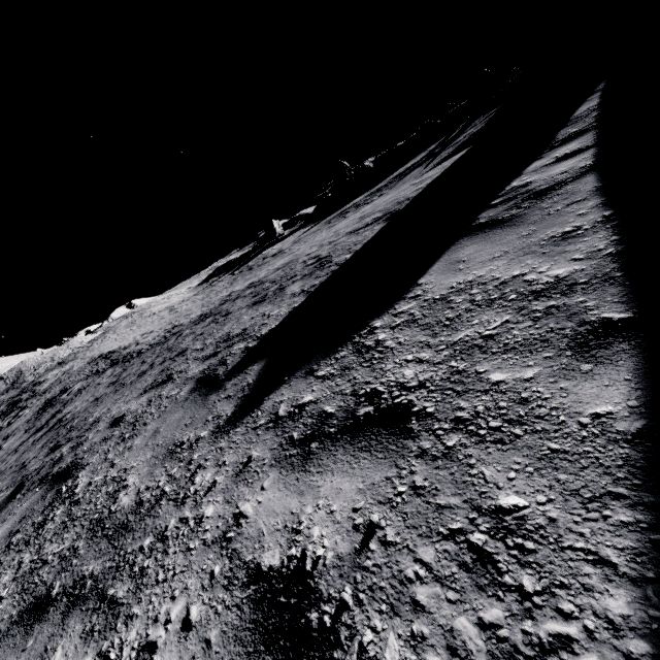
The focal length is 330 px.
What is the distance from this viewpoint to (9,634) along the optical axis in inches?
89.8

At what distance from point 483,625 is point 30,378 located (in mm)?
53882

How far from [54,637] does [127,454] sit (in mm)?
2284

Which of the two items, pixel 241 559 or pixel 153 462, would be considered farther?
pixel 153 462

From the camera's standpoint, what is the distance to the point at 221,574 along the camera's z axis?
67.8 inches

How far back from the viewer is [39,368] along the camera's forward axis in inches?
1721

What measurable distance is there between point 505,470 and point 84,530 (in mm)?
3604

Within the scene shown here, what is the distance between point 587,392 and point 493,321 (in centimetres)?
88

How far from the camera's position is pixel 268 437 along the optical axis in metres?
2.61

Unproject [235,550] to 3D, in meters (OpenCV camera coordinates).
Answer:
(-0.52, 1.21, 1.81)

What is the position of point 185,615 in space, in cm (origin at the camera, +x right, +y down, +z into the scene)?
(-72, 141, 163)

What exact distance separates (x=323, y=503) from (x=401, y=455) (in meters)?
0.49

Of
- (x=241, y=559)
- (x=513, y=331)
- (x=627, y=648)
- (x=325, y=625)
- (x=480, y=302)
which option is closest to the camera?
(x=627, y=648)

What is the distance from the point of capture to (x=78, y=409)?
1070 centimetres

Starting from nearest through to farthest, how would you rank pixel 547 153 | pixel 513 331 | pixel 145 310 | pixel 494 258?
pixel 513 331
pixel 494 258
pixel 547 153
pixel 145 310

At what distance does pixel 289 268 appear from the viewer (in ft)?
37.2

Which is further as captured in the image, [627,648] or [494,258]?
[494,258]

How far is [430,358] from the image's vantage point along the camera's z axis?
232cm

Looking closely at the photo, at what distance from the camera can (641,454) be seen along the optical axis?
1154 mm

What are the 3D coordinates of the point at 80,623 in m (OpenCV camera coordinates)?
(-1.50, 1.77, 1.99)

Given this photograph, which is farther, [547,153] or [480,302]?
[547,153]

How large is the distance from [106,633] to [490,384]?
251cm

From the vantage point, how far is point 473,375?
194 cm
